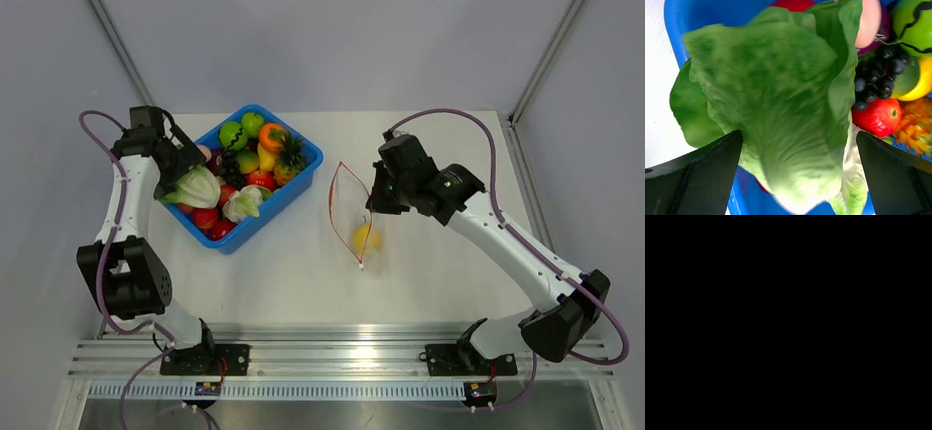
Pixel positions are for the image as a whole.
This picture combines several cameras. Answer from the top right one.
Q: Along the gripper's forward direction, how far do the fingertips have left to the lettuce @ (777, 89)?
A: 0.7 centimeters or so.
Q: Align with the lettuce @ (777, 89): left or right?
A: Left, I think.
